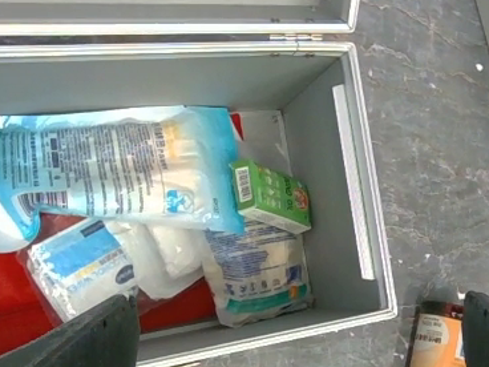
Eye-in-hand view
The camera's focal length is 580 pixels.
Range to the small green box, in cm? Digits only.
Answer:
37
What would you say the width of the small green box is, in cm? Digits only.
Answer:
3
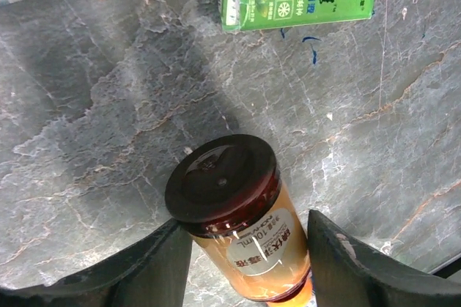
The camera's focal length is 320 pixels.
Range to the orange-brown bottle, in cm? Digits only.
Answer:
10
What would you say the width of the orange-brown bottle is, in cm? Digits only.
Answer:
4
